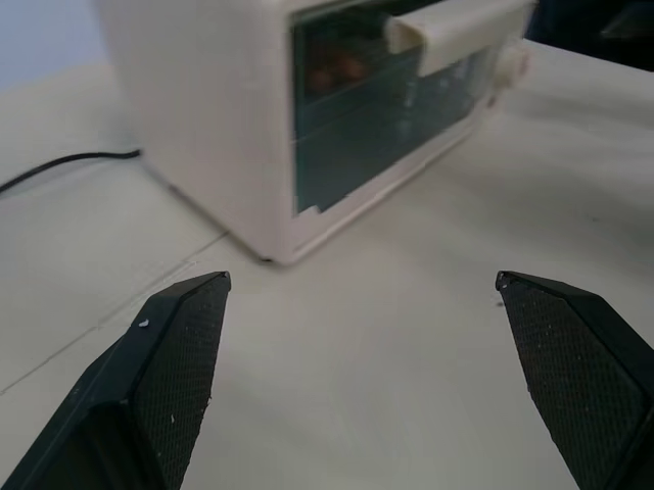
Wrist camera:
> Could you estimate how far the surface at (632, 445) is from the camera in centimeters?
Maybe 6.0 cm.
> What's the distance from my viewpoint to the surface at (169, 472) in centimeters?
It's 6.5 cm away.
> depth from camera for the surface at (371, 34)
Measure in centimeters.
That's 21.9 cm.
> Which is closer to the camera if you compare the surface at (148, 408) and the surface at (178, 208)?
The surface at (148, 408) is the nearer one.
